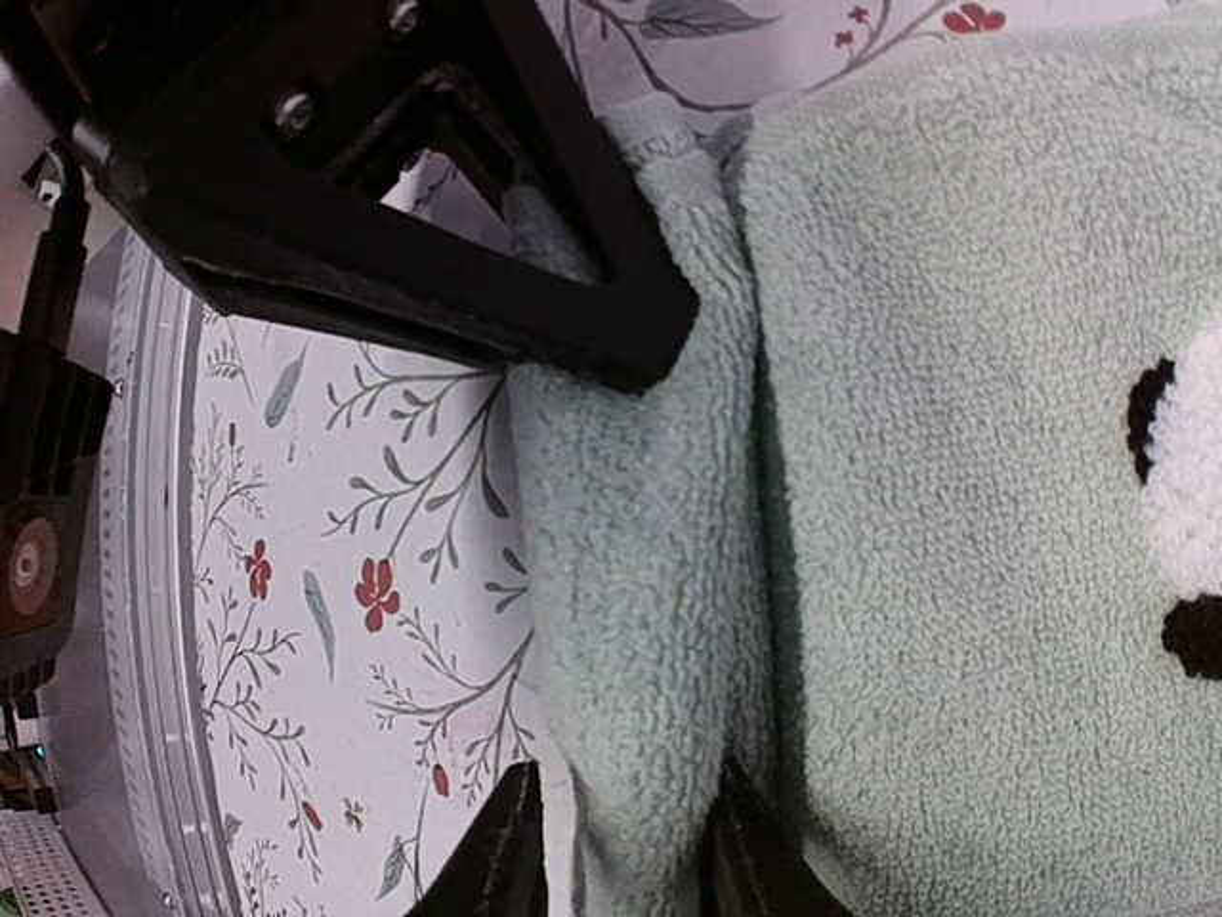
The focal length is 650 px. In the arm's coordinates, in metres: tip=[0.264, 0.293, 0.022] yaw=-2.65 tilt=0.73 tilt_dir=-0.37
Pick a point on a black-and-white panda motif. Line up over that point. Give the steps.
Black-and-white panda motif: pixel (1177, 396)
Going straight down, the gripper lands at: (622, 787)
Gap right in the picture ~ 0.081 m
Gap up in the picture ~ 0.055 m
Picture right, in the arm's axes = (cos(yaw), sin(yaw)) = (cos(-2.65), sin(-2.65)) = (-0.882, -0.472)
Picture up, in the arm's axes = (-sin(yaw), cos(yaw)) = (0.472, -0.882)
Move = gap right * picture right + gap up * picture up = 0.081 * (-0.882, -0.472) + 0.055 * (0.472, -0.882) = (-0.045, -0.087) m
Target = tip + move = (0.264, 0.293) + (-0.045, -0.087) = (0.219, 0.206) m
Length of the move = sqrt((-0.045)**2 + (-0.087)**2) = 0.098 m
Already lined up (within 0.02 m)? 0.098 >= 0.02, so no
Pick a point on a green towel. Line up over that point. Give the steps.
Green towel: pixel (978, 224)
Going straight down, the gripper lands at: (622, 787)
Gap right in the picture ~ 0.056 m
Gap up in the picture ~ 0.081 m
Picture right, in the arm's axes = (cos(yaw), sin(yaw)) = (cos(-2.65), sin(-2.65)) = (-0.882, -0.472)
Picture up, in the arm's axes = (-sin(yaw), cos(yaw)) = (0.472, -0.882)
Move = gap right * picture right + gap up * picture up = 0.056 * (-0.882, -0.472) + 0.081 * (0.472, -0.882) = (-0.011, -0.098) m
Target = tip + move = (0.264, 0.293) + (-0.011, -0.098) = (0.253, 0.195) m
Length of the move = sqrt((-0.011)**2 + (-0.098)**2) = 0.099 m
Already lined up (within 0.02 m)? 0.099 >= 0.02, so no
